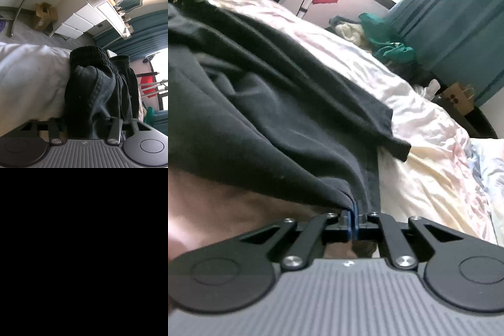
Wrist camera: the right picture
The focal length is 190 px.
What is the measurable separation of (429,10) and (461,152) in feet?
4.301

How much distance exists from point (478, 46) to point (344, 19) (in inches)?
45.78

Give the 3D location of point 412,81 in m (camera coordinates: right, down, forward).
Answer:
(0.491, -0.566, 1.087)

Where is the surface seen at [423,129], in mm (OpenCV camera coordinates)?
(250, -111, 499)

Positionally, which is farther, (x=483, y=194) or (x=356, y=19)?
(x=356, y=19)

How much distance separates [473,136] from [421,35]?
3.077 ft

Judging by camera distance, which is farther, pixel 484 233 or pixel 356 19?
pixel 356 19

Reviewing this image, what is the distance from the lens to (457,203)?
0.405 meters

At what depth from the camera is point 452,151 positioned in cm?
52.9

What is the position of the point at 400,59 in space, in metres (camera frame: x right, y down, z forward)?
(0.421, -0.727, 1.087)

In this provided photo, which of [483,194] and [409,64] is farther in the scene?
[409,64]

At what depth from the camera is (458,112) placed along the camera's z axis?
958 mm

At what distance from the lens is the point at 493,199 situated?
0.526m

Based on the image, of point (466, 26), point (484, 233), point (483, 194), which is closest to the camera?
point (484, 233)

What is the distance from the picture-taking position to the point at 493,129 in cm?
119.6

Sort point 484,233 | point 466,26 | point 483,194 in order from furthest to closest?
point 466,26
point 483,194
point 484,233

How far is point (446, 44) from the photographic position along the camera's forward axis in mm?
1145

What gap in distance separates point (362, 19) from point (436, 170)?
1.410m

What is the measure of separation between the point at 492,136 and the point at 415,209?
142.0 cm

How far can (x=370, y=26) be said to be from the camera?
3.833 feet

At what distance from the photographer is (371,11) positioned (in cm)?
119.7

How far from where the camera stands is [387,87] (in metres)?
0.506

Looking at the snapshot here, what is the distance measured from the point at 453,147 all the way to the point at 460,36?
1285mm
